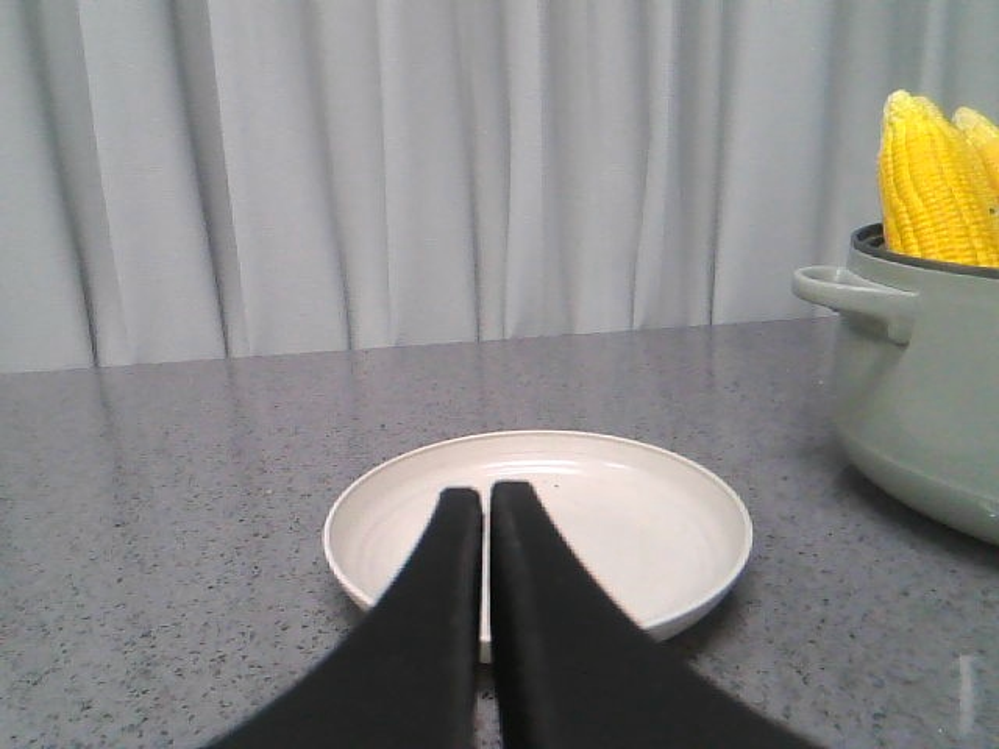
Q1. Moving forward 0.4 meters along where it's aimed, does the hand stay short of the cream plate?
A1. No

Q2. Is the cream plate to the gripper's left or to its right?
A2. Right

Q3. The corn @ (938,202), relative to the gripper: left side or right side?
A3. Right

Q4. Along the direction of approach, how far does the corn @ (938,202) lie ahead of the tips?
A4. Approx. 0.290 meters

